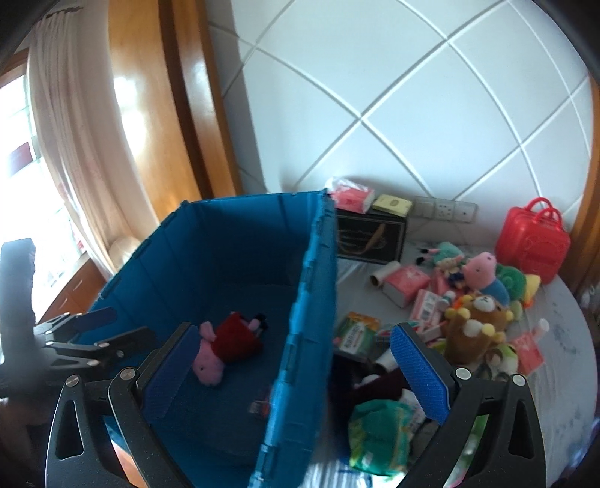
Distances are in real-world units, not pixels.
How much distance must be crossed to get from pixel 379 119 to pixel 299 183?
1.220ft

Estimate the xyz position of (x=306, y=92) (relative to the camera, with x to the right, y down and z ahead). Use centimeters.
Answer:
(3.4, -51.7, 59.2)

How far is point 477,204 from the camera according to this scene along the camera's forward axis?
2.010 feet

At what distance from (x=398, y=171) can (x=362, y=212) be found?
0.707ft

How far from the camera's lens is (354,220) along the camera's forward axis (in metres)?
0.67

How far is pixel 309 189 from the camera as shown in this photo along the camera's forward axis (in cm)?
82.2

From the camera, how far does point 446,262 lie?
1.871ft

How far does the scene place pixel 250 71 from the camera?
0.58 meters

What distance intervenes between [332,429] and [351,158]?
749mm

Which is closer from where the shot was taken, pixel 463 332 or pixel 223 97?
pixel 463 332

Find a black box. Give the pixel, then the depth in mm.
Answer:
(369,237), 677 mm

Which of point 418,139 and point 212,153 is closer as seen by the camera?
point 418,139

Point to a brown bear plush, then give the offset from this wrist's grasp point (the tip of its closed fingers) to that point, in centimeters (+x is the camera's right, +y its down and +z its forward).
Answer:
[478,319], offset (36.0, 8.7, 20.8)

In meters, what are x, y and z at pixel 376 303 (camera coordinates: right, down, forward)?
(0.221, 0.126, 0.598)

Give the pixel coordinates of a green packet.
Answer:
[379,436]

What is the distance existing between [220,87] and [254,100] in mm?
152

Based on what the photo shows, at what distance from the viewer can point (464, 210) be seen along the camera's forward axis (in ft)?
2.12

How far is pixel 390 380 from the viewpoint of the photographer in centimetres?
33.7

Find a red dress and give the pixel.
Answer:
(229, 344)

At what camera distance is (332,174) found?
757 mm

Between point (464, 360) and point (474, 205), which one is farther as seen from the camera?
point (474, 205)

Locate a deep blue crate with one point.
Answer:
(311, 285)

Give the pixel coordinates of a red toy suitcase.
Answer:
(533,240)
